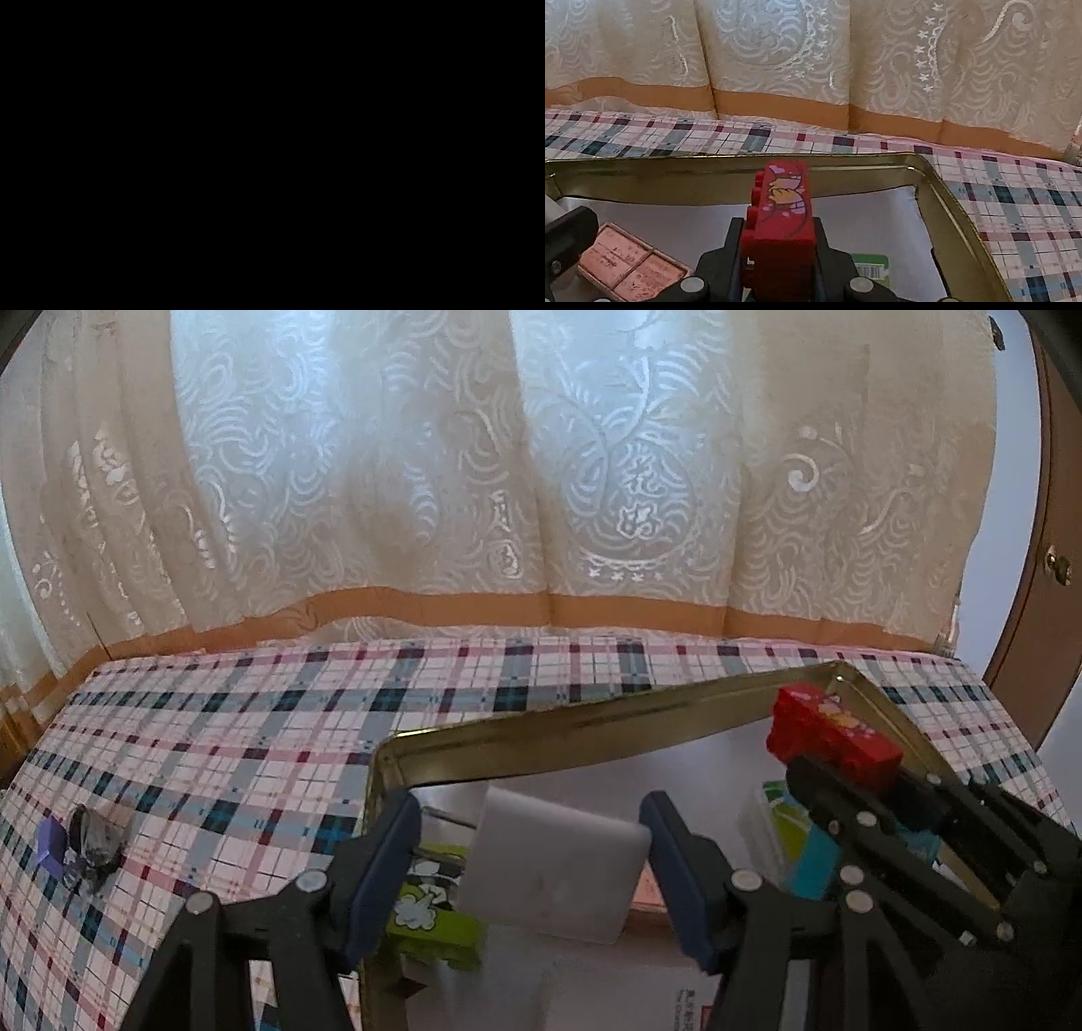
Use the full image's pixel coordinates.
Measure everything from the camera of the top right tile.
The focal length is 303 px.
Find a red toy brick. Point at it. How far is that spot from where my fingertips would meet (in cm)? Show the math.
Where the fingertips would meet: pixel (774, 232), depth: about 12.9 cm
Red toy brick: pixel (782, 229), depth: about 9.5 cm
Ahead = object depth - fingertip depth = 9.5 - 12.9 = -3.4 cm
Right of the fingertips: about 0.2 cm
Down from the fingertips: about -1.1 cm
Straight-line distance = sqrt(ahead^2 + right^2 + down^2) = sqrt((-3.4)^2 + 0.2^2 + (-1.1)^2) = 3.6 cm
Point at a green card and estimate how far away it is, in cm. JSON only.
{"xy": [870, 266], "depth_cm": 14.3}
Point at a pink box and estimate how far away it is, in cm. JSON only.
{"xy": [630, 262], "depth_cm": 15.2}
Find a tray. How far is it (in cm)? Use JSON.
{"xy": [957, 219], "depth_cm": 15.2}
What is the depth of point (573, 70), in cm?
35.1
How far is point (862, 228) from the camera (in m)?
0.193
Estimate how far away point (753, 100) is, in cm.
32.1
